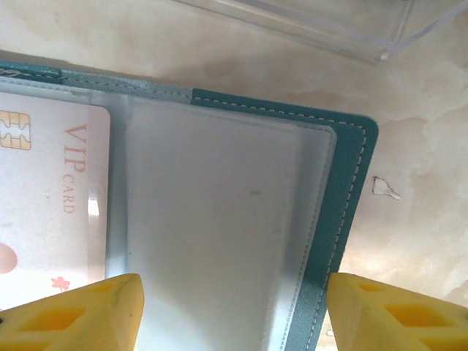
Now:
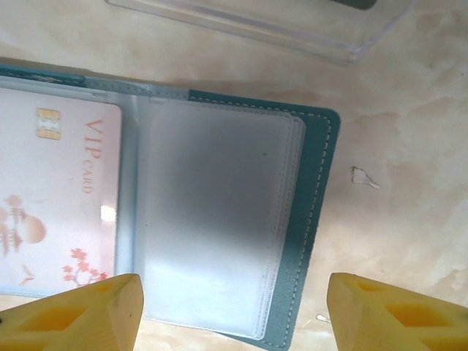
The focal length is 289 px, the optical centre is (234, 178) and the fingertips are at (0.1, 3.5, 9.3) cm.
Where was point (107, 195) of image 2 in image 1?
[93, 215]
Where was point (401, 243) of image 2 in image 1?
[416, 256]
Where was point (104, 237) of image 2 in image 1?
[92, 263]
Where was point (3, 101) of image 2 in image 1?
out of view
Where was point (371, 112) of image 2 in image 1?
[398, 117]
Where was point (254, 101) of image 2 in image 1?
[272, 104]
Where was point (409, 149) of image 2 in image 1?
[434, 157]
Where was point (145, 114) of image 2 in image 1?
[137, 118]
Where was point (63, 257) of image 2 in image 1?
[41, 287]
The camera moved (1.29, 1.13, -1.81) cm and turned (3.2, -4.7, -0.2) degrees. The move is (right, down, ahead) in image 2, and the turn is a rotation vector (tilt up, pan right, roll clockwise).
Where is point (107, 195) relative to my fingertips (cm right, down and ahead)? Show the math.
Match in image 1: (93, 215)
Lens distortion: small
With the camera's turn undone = (93, 215) rotated by (-3.2, 4.7, 0.2) degrees = (120, 229)
Shift in y = 229 − 195 = 34 px
Pixels from centre = 229 − 178 = 51 px
Depth = (focal length × move down − pixels from centre × move ahead) ÷ shift = (289 × 1.13 − 51 × (-1.81)) ÷ 34 = (326.57 − (-92.31)) ÷ 34 = 418.88 ÷ 34 = 12.3 cm
Right of the camera = (x − centre x) × depth ÷ focal length = (107 − 234) × 12.3 ÷ 289 = -5.4 cm
Down from the camera = (y − centre y) × depth ÷ focal length = (195 − 178) × 12.3 ÷ 289 = 0.7 cm
Offset = (right, down, depth) − fingertips = (-5.4, 0.7, 12.3) − (0.1, 3.5, 9.3) = (-5.5, -2.8, 3.0) cm
Between the fingers? no
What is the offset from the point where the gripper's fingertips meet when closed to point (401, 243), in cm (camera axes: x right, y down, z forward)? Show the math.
Match in image 1: (416, 256)
Lens distortion: small
With the camera's turn undone = (416, 256) rotated by (-3.2, 4.7, 0.2) degrees = (454, 280)
Shift in x = 454 − 401 = 53 px
Pixels from centre = 454 − 234 = 220 px
Depth = (focal length × move right − pixels from centre × move ahead) ÷ shift = (289 × 1.29 − 220 × (-1.81)) ÷ 53 = (372.81 − (-398.2)) ÷ 53 = 771.01 ÷ 53 = 14.5 cm
Right of the camera = (x − centre x) × depth ÷ focal length = (401 − 234) × 14.5 ÷ 289 = 8.4 cm
Down from the camera = (y − centre y) × depth ÷ focal length = (243 − 178) × 14.5 ÷ 289 = 3.3 cm
Offset = (right, down, depth) − fingertips = (8.4, 3.3, 14.5) − (0.1, 3.5, 9.3) = (8.3, -0.2, 5.2) cm
Between the fingers? no
